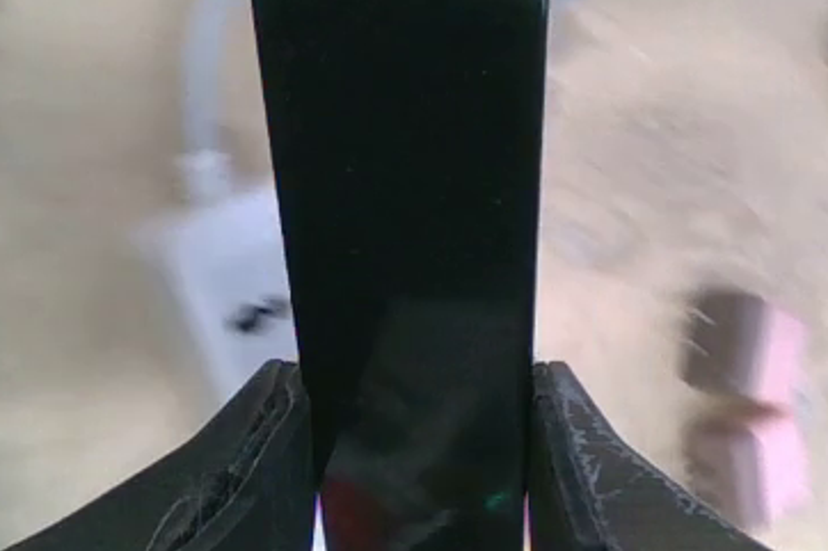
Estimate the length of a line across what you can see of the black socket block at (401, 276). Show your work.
Real size ≈ 3.0 cm
Edges: (289, 276), (534, 276)
Size in the image = 534 − 289 = 245 px
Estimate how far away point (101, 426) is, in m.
0.259
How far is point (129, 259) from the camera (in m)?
0.264
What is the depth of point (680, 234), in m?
0.402
